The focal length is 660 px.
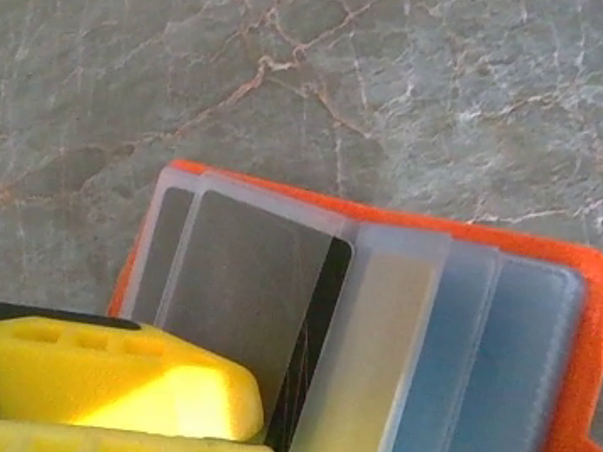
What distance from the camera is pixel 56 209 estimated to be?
236 mm

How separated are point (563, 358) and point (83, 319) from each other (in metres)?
0.113

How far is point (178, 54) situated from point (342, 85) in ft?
0.214

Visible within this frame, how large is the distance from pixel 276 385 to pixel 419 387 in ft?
0.154

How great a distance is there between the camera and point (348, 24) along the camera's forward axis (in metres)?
0.182

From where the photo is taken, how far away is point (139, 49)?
0.229 metres

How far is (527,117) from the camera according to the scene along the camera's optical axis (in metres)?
0.148

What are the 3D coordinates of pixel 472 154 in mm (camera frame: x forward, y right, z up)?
(154, 40, 17)

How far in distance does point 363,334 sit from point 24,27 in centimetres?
21.0

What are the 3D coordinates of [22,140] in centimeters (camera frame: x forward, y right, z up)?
(25.6, -10.4, 3.2)

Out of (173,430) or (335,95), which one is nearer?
(173,430)

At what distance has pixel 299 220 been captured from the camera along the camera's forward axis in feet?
0.529

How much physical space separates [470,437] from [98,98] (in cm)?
17.8

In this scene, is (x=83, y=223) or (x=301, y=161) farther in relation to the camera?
(x=83, y=223)

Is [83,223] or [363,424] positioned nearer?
[363,424]

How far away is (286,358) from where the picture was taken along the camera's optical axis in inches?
6.00

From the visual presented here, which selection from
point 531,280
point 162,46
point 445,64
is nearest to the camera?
point 531,280

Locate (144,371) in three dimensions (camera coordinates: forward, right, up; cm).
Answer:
(14.7, -3.5, -3.2)

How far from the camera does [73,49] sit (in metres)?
0.249

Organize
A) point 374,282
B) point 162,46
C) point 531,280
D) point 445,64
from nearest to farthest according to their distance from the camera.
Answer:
point 531,280
point 374,282
point 445,64
point 162,46

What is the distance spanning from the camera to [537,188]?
0.143 meters

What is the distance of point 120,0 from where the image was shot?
24.0 cm

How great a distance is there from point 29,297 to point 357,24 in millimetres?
147
